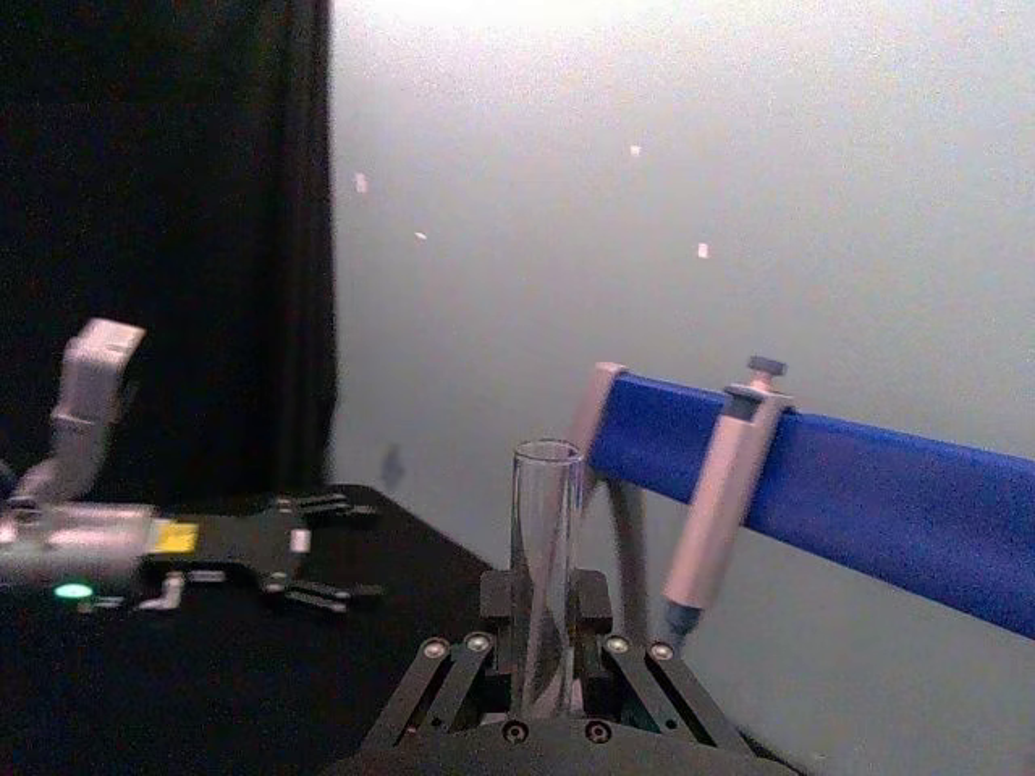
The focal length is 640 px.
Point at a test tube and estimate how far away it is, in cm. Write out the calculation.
Position in the image: (547, 607)
Endpoints: (511, 578), (569, 580)
Size in the image = √((569 − 511)² + (580 − 578)²) = 58 px
Real size ≈ 1.3 cm
Depth = focal length × real size ÷ size in the image = 640 × 1.3 ÷ 58 = 14.3 cm
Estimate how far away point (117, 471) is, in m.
0.926
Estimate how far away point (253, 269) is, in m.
0.992
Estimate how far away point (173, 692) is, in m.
0.470
